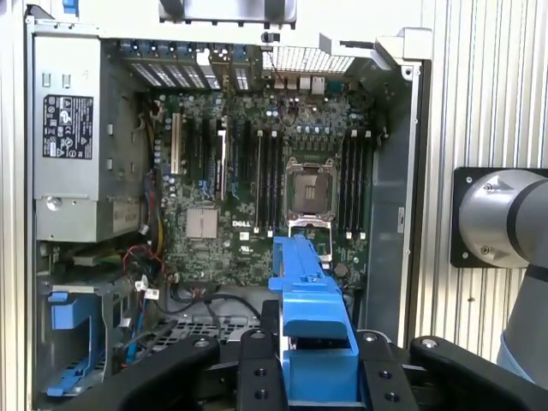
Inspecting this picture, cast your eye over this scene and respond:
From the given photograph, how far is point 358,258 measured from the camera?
0.521 meters

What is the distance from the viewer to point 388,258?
0.429m

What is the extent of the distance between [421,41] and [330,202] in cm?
23.8

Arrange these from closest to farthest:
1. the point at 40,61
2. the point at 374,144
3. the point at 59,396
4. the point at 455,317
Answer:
the point at 40,61, the point at 59,396, the point at 374,144, the point at 455,317

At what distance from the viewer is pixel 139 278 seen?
0.461 m

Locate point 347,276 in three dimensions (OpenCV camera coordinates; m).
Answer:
(0.113, 0.101, 0.522)

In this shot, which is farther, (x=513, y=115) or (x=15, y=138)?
(x=513, y=115)

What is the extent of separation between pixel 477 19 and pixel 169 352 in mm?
649

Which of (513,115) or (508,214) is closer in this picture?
(508,214)

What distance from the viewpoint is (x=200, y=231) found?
0.503 meters

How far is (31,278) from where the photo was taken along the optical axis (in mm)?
357

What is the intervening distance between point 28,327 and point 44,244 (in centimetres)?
8.9

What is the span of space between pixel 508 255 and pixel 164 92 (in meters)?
0.549

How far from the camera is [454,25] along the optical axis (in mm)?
525

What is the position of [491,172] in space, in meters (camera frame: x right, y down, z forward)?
(0.346, -0.060, 0.534)

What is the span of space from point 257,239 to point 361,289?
181mm

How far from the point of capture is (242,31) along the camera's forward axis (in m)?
0.346

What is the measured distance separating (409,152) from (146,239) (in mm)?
366

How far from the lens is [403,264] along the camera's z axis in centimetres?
36.8

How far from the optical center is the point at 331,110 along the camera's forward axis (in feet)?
1.646

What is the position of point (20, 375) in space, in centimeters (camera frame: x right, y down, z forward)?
(-27.2, 17.8, 36.2)

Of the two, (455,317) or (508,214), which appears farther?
(455,317)

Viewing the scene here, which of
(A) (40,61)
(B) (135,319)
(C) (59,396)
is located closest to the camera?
(A) (40,61)
